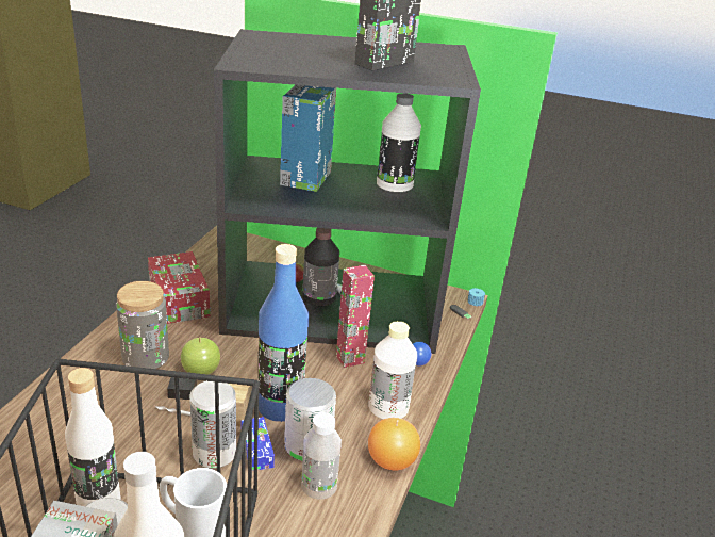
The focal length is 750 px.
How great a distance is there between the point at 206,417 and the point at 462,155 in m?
0.560

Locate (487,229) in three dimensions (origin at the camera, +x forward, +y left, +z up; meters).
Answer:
(1.688, -0.289, 0.086)

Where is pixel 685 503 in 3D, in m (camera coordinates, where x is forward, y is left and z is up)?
(2.226, -0.946, -0.677)

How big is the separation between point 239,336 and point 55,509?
63.5 cm

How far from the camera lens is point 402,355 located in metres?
1.180

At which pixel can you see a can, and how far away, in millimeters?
(304, 409), 1085 millimeters

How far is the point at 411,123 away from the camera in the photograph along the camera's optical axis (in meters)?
1.323

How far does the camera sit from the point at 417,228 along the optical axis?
1.266 m

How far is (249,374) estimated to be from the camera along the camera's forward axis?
4.278 ft

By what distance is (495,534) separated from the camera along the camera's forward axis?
2065mm

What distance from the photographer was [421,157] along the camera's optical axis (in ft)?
5.448

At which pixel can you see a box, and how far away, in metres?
(354, 315), 1.287 metres

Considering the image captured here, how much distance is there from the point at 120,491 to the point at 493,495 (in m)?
1.377

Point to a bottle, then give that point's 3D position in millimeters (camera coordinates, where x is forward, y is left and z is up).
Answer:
(393,374), at (1188, -56, -167)

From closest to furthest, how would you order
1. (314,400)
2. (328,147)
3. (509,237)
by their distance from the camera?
(314,400) → (328,147) → (509,237)

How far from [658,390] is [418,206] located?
5.573ft

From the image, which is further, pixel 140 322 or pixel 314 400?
pixel 140 322

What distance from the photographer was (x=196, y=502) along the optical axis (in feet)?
3.339

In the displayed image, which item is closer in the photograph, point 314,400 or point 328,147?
point 314,400

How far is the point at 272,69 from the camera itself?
1.154m
